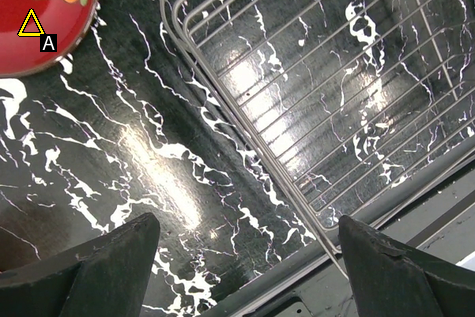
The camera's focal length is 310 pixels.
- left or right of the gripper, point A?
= left
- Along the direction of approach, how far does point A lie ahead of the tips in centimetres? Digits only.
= 14.8
